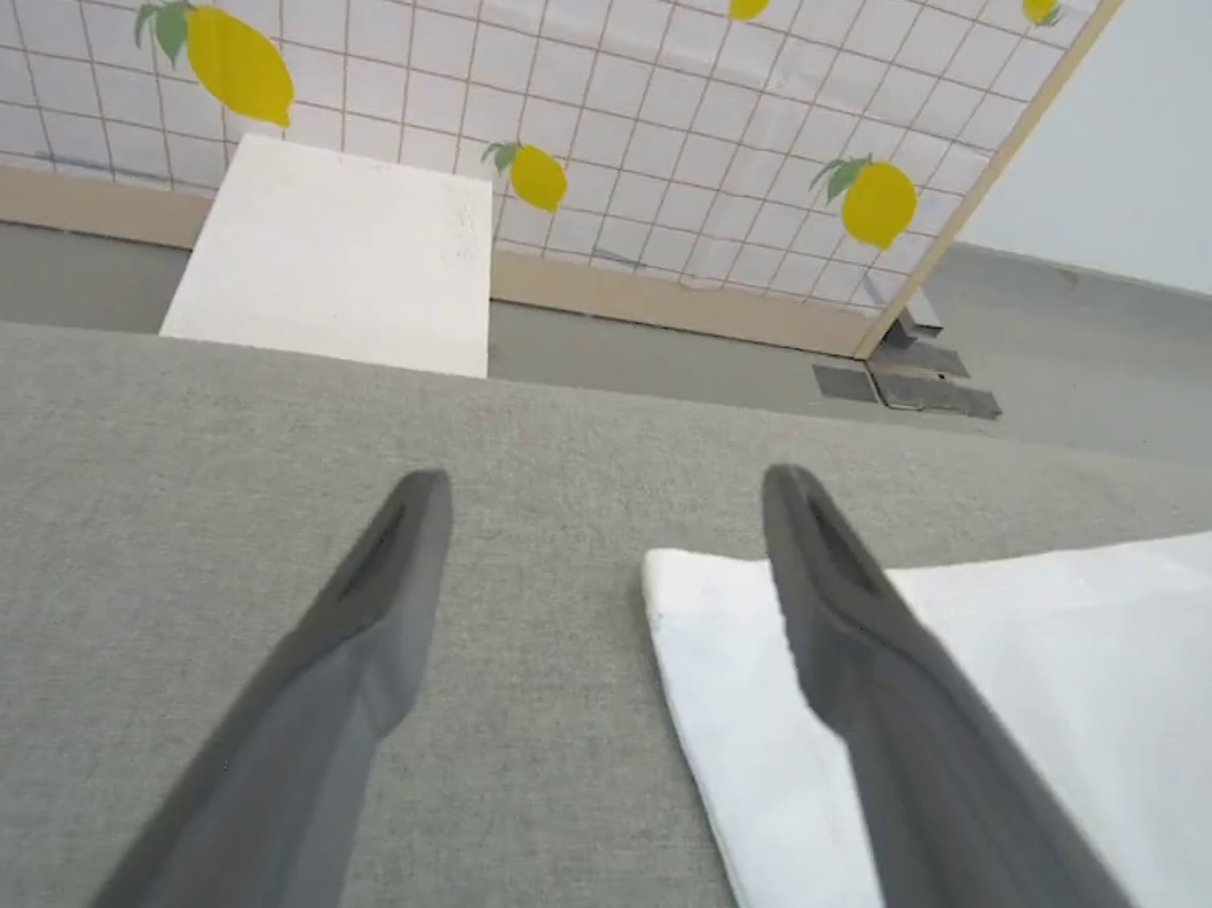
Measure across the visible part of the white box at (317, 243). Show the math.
Physical size ≈ 22.5 cm
Edges: (202, 228), (490, 267)
Apparent size = √((490 − 202)² + (267 − 228)²) = 291 px
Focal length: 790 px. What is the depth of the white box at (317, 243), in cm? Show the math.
Depth = focal length × physical size ÷ apparent size = 790 × 22.5 ÷ 291 = 61.1 cm
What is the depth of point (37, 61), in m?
0.629
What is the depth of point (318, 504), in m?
0.230
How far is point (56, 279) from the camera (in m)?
0.725
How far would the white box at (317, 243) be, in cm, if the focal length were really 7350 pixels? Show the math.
Depth = focal length × physical size ÷ apparent size = 7350 × 22.5 ÷ 291 = 568.3 cm
